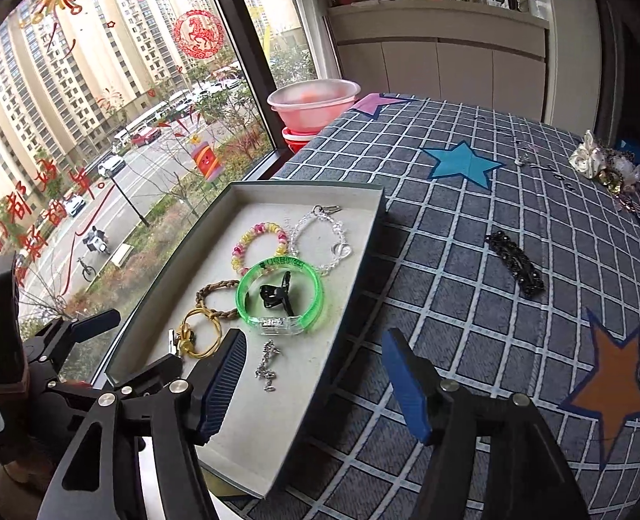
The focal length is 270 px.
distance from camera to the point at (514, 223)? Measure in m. approximately 0.231 meters
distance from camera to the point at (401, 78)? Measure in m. approximately 1.114 meters
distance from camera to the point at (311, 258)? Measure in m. approximately 0.259 meters
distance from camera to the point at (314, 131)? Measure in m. approximately 0.990 meters
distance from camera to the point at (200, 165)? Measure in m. approximately 0.926 meters
